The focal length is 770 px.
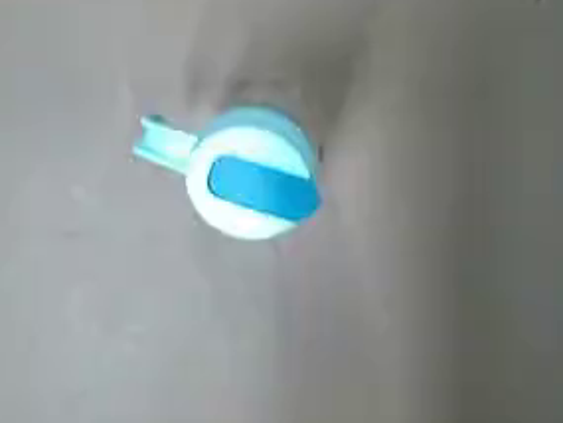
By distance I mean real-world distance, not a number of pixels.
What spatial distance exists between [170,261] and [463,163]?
0.224 metres

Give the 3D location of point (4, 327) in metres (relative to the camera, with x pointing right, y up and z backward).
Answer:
(-0.216, -0.090, -0.579)

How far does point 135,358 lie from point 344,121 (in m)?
0.239

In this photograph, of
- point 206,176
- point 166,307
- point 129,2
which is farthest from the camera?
point 166,307

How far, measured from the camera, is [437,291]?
578 mm

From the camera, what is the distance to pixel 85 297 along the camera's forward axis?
576 mm

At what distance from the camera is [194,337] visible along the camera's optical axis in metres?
0.582

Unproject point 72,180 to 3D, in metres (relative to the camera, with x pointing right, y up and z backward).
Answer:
(-0.156, 0.023, -0.561)

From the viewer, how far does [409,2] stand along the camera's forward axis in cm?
54.3

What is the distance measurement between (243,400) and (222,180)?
279 millimetres

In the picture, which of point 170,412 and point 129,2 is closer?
point 129,2

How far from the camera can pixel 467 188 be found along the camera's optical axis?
22.28 inches

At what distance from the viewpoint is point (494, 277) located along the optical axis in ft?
1.893

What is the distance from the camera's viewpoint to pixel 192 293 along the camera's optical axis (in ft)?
1.891

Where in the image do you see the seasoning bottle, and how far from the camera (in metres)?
[249, 170], 0.362 metres

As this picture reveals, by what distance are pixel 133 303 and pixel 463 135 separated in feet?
0.891

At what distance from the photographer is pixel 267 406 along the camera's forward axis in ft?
1.942

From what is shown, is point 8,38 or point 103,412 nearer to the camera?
point 8,38
